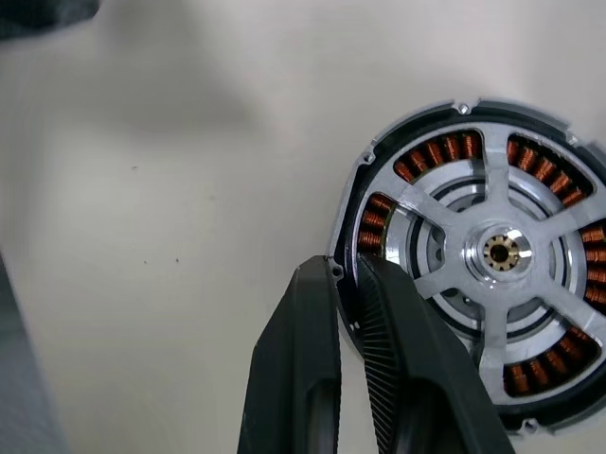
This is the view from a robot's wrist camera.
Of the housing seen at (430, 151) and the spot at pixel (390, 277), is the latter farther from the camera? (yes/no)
No.

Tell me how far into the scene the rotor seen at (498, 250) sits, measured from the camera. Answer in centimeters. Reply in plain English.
The rotor seen at (498, 250) is at a depth of 9.4 centimeters.

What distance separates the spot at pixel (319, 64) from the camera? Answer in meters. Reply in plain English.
Along the camera's viewing axis, the spot at pixel (319, 64) is 0.164 meters out.

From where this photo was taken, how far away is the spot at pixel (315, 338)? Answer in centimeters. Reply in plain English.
The spot at pixel (315, 338) sits 6.4 centimeters from the camera.

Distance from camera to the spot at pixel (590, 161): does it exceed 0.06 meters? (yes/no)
Yes.

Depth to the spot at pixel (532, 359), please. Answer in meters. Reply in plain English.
Measured from the camera, the spot at pixel (532, 359) is 0.092 meters away.

